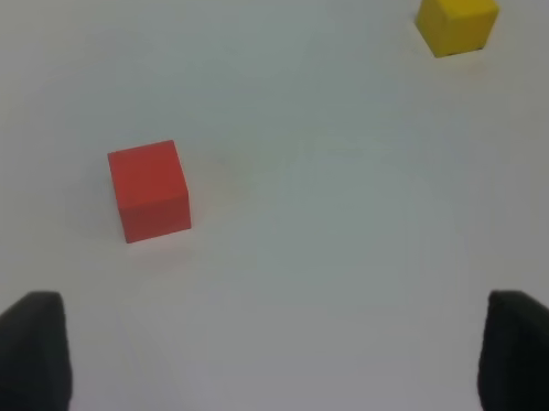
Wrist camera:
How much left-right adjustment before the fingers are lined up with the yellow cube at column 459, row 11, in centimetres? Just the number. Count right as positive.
13.7
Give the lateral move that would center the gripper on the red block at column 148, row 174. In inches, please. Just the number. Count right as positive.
-2.7
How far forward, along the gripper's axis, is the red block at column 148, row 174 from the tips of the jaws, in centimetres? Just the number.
24.8
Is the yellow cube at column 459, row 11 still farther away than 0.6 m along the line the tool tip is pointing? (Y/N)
N
